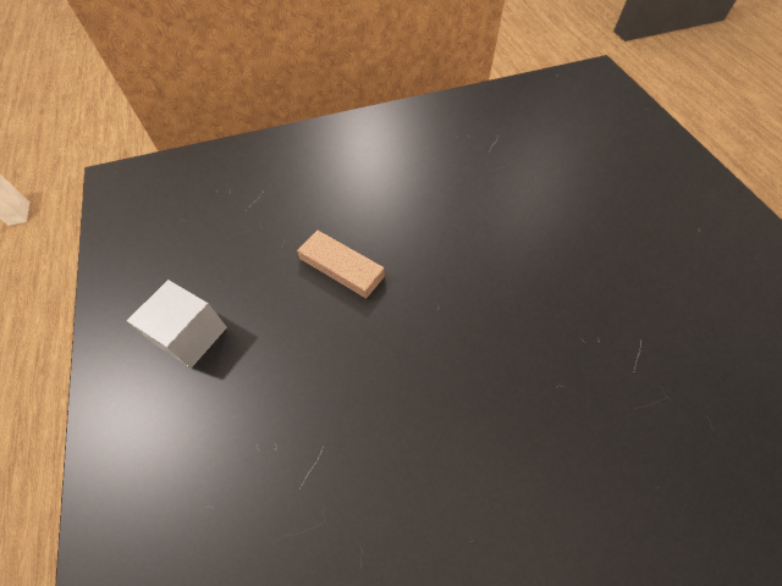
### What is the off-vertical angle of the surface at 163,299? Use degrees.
About 90°

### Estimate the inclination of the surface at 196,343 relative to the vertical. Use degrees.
About 0°

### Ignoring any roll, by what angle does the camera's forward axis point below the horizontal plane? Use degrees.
About 59°

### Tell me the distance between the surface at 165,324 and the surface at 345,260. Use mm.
About 148 millimetres

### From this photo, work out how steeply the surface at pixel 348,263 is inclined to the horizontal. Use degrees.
About 0°

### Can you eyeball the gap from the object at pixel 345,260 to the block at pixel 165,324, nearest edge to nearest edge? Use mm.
About 88 millimetres

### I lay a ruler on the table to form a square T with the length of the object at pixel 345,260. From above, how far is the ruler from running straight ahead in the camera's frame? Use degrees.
About 35°

